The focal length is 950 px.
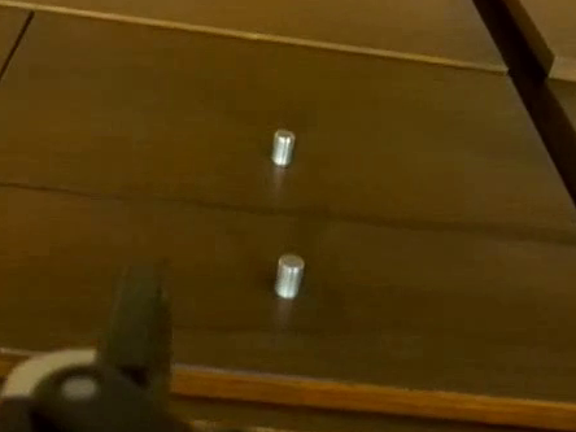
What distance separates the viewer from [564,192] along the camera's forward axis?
0.57m

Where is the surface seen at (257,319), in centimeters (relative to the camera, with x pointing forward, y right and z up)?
(42.8, -1.4, -4.6)

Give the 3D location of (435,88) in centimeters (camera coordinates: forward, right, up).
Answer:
(66.2, 10.1, 8.8)

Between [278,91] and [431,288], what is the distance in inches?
8.14

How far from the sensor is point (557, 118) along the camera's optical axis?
67.5 cm

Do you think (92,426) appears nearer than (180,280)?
Yes

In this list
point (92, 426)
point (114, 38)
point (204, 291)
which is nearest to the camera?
point (92, 426)

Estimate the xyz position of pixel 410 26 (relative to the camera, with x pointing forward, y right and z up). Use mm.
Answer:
(742, 95, 148)

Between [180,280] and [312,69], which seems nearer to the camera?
[180,280]

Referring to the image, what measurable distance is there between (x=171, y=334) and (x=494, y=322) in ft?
0.50

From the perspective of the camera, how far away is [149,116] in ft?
1.85

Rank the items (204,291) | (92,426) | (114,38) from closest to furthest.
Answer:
(92,426)
(204,291)
(114,38)

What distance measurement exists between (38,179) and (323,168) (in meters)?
0.16

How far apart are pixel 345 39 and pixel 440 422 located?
36.3 cm

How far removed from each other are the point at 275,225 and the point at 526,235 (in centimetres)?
13.8

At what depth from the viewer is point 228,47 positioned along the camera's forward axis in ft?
2.17

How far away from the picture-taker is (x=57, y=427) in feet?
0.36

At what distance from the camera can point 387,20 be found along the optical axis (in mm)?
749

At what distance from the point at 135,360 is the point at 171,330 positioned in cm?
28.9

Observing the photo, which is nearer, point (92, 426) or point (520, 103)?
point (92, 426)

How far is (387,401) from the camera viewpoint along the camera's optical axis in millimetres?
409

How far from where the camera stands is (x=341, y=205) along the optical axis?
20.36 inches

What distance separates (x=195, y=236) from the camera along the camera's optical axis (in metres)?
0.47
